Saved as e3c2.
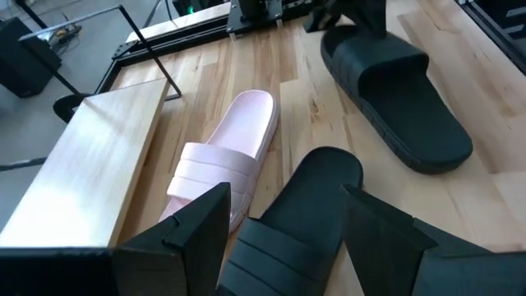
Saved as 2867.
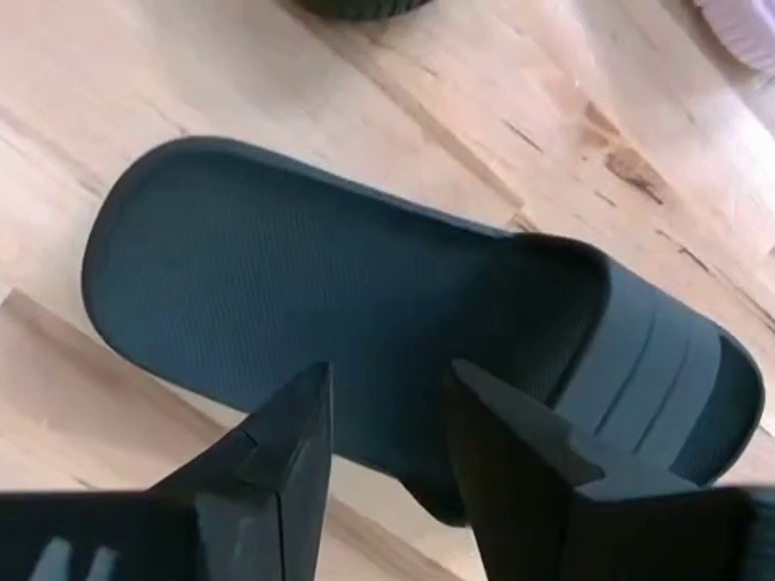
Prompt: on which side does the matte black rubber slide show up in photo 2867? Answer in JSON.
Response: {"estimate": "left"}

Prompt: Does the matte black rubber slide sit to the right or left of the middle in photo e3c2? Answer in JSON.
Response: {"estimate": "right"}

